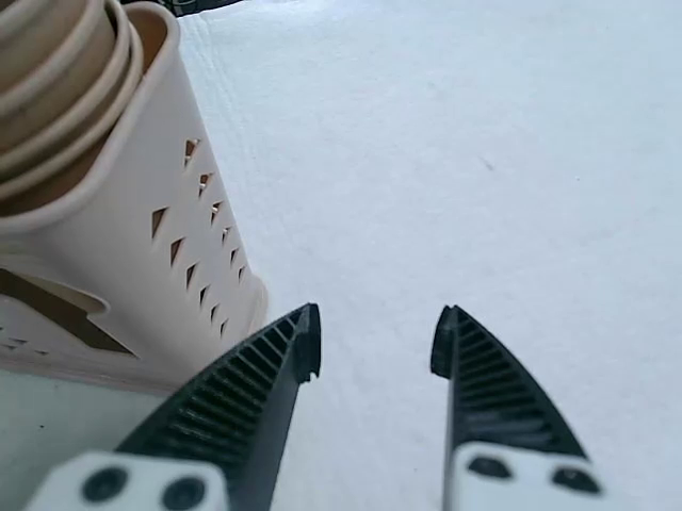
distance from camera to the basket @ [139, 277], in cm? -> 13.4
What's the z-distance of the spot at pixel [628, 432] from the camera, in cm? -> 21.6
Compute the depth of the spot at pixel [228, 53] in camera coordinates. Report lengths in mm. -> 361
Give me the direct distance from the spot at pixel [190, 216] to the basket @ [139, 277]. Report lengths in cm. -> 2.8
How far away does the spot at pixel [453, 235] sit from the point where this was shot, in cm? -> 27.2
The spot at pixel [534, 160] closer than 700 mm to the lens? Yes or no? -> yes
